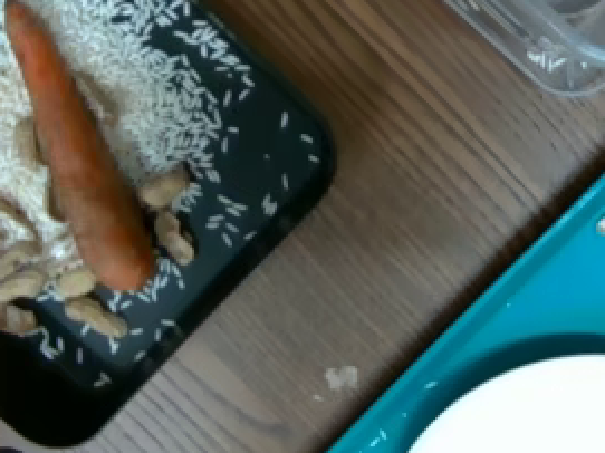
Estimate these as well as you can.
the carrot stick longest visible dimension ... 133 mm
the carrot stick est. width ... 23 mm
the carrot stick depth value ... 299 mm
